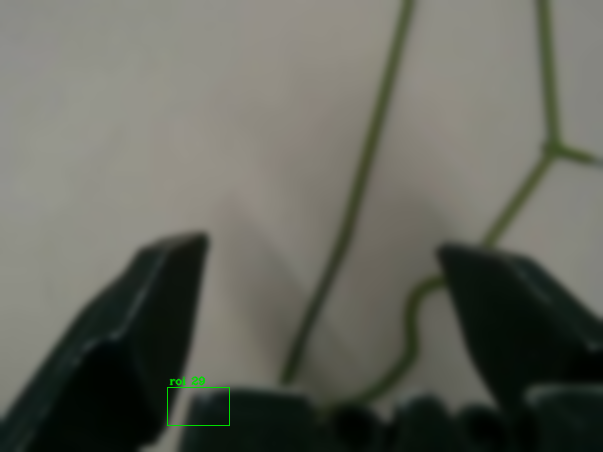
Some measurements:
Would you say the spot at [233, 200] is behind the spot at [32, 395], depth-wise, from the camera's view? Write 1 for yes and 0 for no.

1

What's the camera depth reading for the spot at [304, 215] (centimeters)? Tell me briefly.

I'd estimate 14.5 cm.

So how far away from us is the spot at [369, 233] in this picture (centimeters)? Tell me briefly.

It's 14.6 cm away.

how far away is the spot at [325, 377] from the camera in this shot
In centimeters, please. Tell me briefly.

Looks like 13.6 cm.

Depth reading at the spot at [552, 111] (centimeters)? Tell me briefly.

I'd say 15.9 cm.

